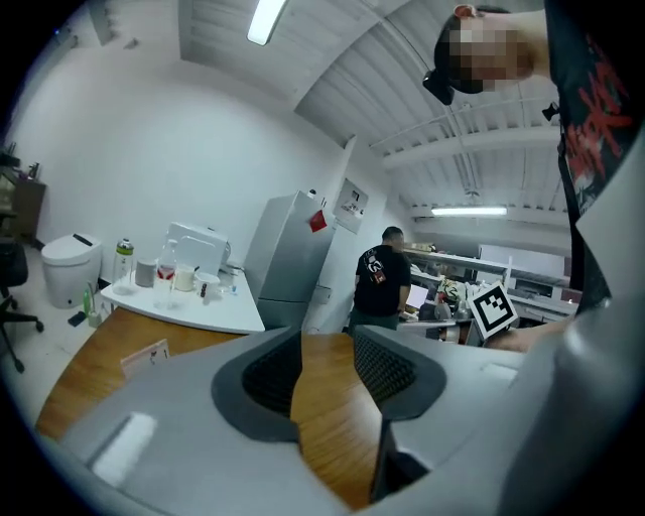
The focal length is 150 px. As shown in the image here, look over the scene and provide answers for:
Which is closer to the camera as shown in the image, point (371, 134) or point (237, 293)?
point (237, 293)

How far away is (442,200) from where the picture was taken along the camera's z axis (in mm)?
2442

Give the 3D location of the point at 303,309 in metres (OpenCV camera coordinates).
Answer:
(-0.188, 0.524, 1.405)

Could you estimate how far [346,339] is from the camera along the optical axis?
0.769m

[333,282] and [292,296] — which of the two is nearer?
[292,296]

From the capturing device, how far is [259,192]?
1.474m

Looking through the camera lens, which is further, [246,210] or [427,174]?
[427,174]

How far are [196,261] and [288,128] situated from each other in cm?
181.9

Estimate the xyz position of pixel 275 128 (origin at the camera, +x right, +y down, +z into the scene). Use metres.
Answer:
(-0.560, -1.494, 1.433)

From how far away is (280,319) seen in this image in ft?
4.084

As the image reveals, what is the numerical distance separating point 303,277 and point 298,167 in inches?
51.23

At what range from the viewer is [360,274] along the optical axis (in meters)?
1.591

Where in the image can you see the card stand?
(145, 354)

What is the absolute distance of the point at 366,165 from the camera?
2047 millimetres

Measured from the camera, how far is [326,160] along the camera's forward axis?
6.032 ft

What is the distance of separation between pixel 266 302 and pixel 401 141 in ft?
8.499

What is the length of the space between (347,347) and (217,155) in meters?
1.958

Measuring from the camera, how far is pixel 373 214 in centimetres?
224.7
